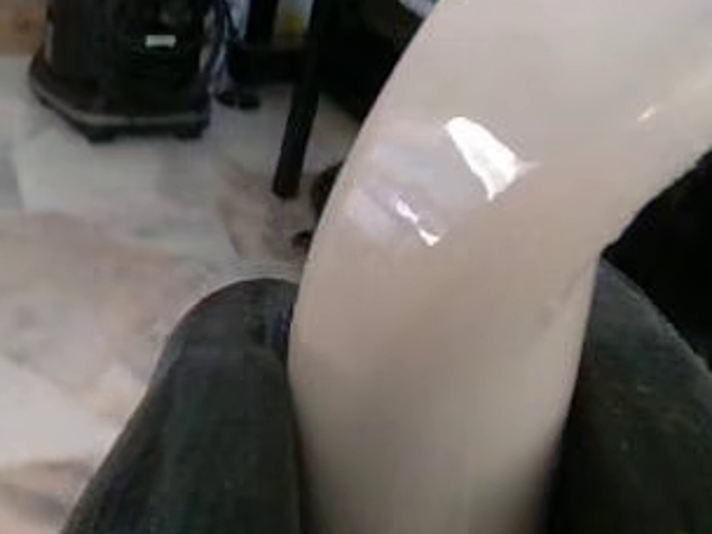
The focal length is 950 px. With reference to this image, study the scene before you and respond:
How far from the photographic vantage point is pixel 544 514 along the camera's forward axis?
0.07 m

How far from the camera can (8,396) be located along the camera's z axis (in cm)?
107.3

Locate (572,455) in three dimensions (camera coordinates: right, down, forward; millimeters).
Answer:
(15, 13, 68)

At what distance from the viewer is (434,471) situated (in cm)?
6.7

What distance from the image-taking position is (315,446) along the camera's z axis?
2.69 inches

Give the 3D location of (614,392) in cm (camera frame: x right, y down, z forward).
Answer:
(1.7, 0.8, 6.6)

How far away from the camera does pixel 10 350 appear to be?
1.14 meters

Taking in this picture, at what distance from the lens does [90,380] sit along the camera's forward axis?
44.46 inches

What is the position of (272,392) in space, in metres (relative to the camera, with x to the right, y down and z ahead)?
(-0.006, 0.009, 0.067)

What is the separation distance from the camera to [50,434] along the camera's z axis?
41.08 inches

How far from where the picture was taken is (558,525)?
0.230ft

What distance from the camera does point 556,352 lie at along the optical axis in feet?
0.21
